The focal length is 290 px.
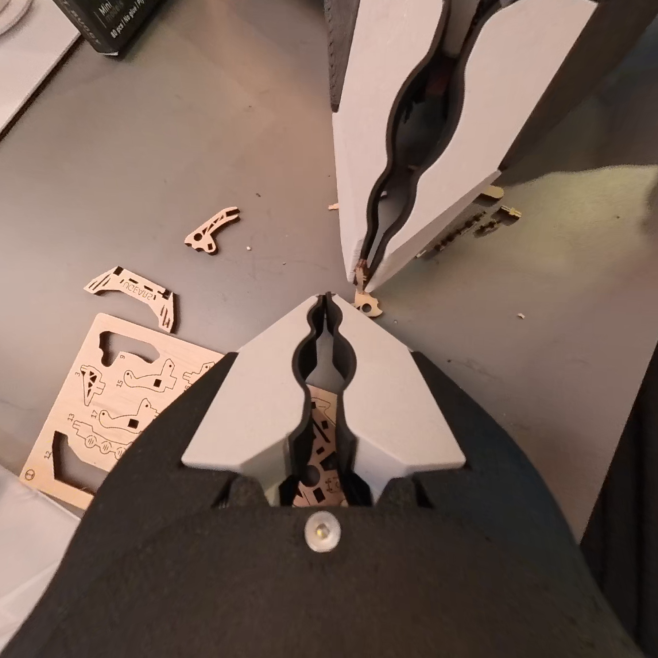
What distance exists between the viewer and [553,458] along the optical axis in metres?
0.139

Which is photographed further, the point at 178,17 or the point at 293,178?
the point at 178,17

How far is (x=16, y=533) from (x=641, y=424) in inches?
11.41

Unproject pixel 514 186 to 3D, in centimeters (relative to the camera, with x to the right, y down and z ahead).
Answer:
(10.3, -7.9, 16.4)

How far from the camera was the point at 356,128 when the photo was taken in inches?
4.03

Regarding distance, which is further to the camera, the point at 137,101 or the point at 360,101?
the point at 137,101

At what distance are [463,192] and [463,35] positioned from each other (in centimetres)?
5.5

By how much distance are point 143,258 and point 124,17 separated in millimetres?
157

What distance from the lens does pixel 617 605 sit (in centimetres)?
13.0

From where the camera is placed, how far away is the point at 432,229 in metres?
0.113

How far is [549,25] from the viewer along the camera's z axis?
8.1cm

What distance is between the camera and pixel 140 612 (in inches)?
1.61

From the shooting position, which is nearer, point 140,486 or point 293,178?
point 140,486

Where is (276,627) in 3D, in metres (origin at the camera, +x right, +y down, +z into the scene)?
(-0.007, 0.040, 0.040)

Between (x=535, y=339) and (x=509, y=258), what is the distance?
44 mm

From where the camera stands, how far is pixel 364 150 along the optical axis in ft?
0.345

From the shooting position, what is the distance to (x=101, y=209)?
0.174 m

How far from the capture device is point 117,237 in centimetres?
17.1

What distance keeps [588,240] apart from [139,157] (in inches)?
10.33

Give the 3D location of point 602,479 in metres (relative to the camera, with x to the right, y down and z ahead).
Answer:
(0.125, 0.068, 0.136)

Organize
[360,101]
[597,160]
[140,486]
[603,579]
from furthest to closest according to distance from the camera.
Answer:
[597,160] > [603,579] > [360,101] > [140,486]

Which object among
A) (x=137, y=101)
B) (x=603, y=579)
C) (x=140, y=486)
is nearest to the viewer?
(x=140, y=486)

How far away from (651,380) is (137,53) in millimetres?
358
